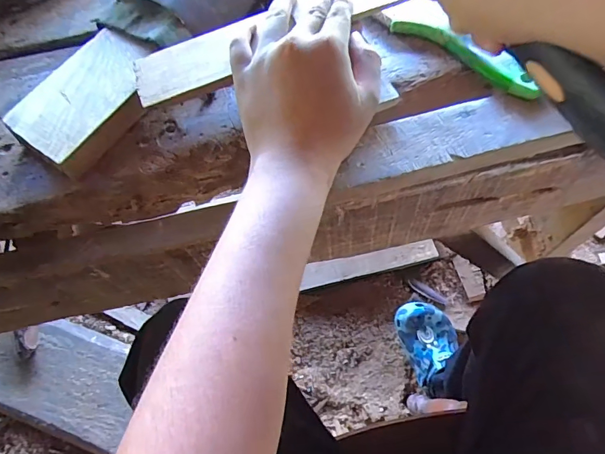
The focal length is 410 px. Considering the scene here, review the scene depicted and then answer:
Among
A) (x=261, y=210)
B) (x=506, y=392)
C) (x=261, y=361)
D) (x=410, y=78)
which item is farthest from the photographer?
(x=506, y=392)

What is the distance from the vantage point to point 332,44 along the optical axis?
27.2cm

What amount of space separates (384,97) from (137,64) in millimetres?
199

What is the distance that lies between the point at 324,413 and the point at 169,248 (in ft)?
2.355

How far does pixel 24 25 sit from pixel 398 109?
384 mm

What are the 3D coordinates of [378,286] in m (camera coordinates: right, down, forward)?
(0.178, 0.139, 0.986)

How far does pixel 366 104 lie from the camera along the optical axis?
0.294 m

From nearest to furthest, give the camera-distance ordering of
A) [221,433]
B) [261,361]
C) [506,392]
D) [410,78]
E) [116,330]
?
1. [221,433]
2. [261,361]
3. [410,78]
4. [506,392]
5. [116,330]

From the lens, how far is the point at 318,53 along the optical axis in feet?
0.888

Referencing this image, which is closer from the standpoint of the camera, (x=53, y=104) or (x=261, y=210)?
(x=261, y=210)

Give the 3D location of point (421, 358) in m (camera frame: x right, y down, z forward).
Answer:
(0.243, 0.270, 0.871)

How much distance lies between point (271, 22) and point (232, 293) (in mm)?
202

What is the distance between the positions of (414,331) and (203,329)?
2.476ft

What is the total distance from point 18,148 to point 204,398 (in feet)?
0.941

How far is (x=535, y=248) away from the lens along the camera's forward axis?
76.6 cm

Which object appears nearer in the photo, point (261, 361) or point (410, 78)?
point (261, 361)

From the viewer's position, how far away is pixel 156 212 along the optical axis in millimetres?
334

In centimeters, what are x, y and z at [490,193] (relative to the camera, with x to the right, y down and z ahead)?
(16.8, -2.9, 38.4)

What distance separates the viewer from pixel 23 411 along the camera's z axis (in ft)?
2.692

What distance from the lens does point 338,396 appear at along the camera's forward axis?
36.38 inches

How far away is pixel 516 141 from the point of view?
0.327 m

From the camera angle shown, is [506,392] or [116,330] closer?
[506,392]

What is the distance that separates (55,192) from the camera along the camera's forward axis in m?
0.321
